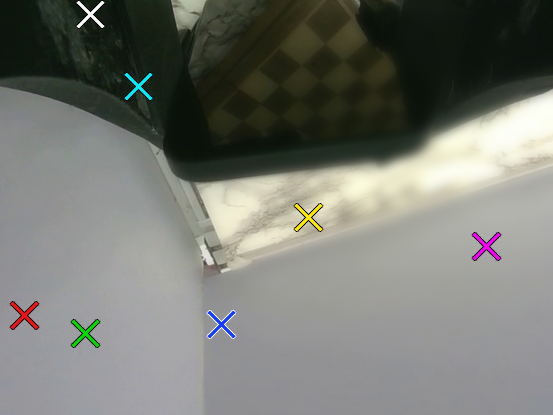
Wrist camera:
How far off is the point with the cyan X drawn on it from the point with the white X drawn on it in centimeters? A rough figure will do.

Around 2 centimeters

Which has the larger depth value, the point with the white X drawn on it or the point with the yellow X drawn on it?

The point with the yellow X drawn on it

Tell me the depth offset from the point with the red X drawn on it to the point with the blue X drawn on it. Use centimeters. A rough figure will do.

Around 23 centimeters

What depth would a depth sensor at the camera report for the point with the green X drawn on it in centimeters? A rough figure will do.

Around 18 centimeters

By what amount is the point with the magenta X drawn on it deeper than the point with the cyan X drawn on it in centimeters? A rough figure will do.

Around 29 centimeters

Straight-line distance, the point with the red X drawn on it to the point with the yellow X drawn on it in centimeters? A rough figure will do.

Around 30 centimeters

